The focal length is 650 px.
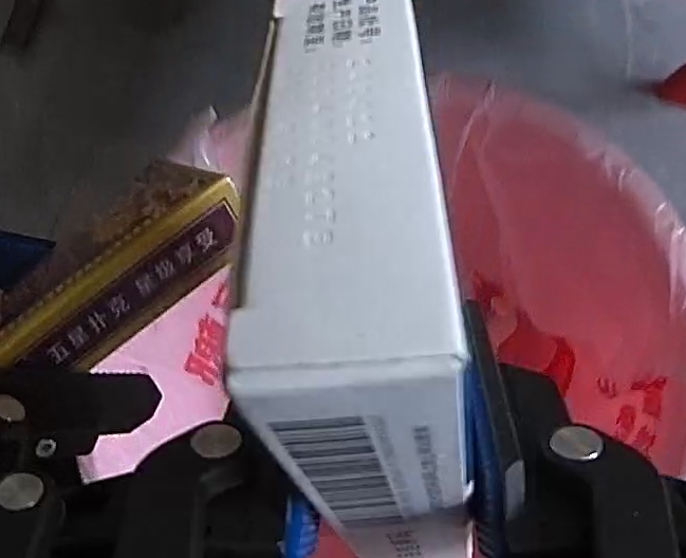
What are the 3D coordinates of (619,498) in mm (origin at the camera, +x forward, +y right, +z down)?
(68, 31, 27)

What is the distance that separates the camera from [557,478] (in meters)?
0.076

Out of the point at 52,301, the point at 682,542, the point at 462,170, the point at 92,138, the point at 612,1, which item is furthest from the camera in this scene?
the point at 92,138

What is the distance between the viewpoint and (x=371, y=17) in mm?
78

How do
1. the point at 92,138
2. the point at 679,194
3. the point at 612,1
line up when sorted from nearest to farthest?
the point at 679,194, the point at 612,1, the point at 92,138

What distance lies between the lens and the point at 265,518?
76mm

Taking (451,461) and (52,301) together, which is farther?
(52,301)

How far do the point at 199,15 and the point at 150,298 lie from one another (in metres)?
0.601

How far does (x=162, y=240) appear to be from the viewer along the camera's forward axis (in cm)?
14.7

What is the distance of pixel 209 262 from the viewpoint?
15.6 cm

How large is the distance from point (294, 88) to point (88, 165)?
637 millimetres

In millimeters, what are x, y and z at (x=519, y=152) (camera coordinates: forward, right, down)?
(260, 74, -52)

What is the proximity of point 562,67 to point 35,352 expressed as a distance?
1.722ft

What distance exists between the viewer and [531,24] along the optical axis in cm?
55.7

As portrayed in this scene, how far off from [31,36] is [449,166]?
0.678 meters

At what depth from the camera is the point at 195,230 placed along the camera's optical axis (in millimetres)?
151

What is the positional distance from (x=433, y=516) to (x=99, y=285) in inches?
3.60

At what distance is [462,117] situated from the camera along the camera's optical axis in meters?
0.260

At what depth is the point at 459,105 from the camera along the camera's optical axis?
255mm

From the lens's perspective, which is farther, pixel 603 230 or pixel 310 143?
pixel 603 230

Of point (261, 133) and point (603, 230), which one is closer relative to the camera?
point (261, 133)

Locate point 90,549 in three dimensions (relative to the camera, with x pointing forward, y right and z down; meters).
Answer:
(0.071, -0.031, 0.034)

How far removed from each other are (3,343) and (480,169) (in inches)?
8.68
